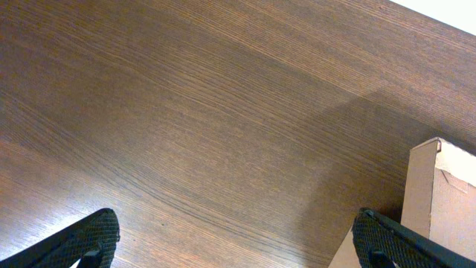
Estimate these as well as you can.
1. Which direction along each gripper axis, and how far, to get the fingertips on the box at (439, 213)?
Go 24.0 centimeters to the right, 13.8 centimeters down and 14.5 centimeters forward.
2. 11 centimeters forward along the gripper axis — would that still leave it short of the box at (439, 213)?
yes
